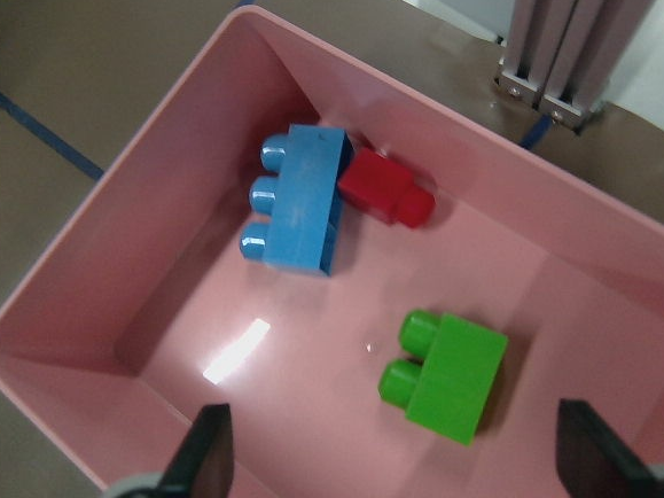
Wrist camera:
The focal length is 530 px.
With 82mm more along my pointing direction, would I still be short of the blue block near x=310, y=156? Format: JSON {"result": true}
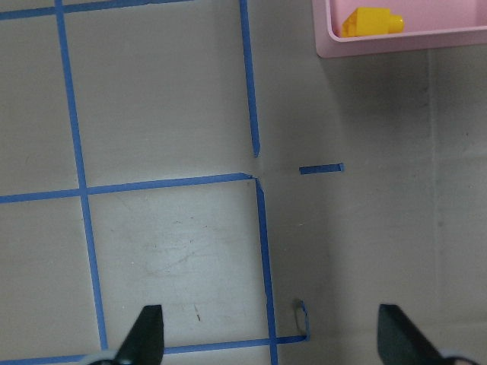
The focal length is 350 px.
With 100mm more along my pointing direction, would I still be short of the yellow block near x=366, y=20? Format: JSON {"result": true}
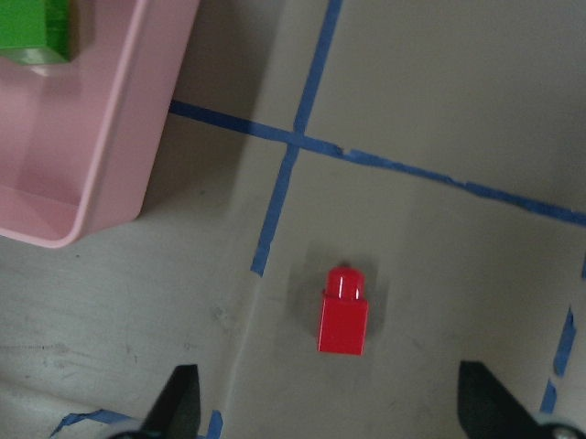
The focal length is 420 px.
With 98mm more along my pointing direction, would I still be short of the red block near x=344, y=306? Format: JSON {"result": true}
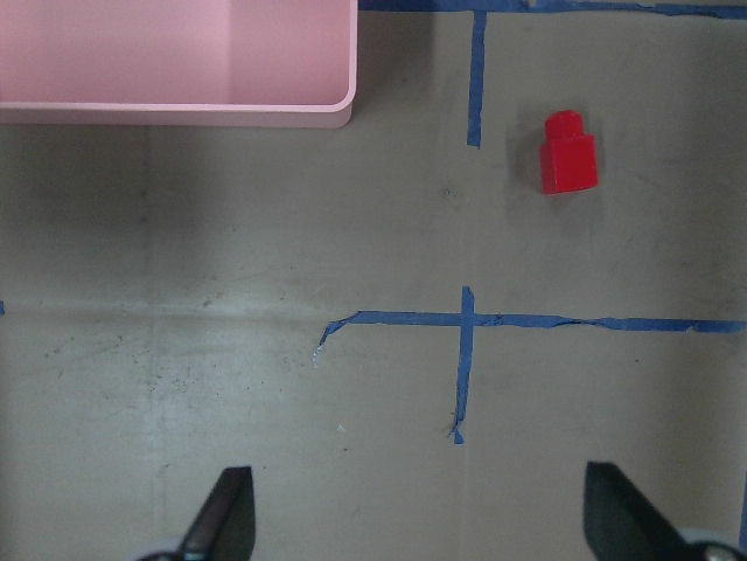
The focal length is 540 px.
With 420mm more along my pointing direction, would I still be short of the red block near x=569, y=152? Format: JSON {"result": false}
